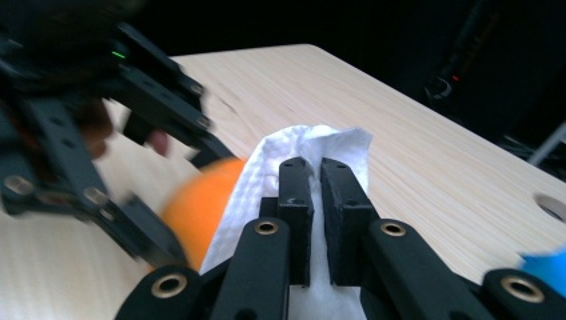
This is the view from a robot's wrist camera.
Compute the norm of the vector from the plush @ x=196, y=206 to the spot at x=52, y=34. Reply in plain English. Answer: Close to 95 millimeters.
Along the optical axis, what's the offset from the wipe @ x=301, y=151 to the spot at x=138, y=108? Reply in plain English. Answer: Depth difference is 36 millimeters.
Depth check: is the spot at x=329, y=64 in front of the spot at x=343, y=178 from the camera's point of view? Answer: No
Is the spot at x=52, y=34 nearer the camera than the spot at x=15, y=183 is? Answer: No
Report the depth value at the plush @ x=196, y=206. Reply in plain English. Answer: About 112 millimeters.
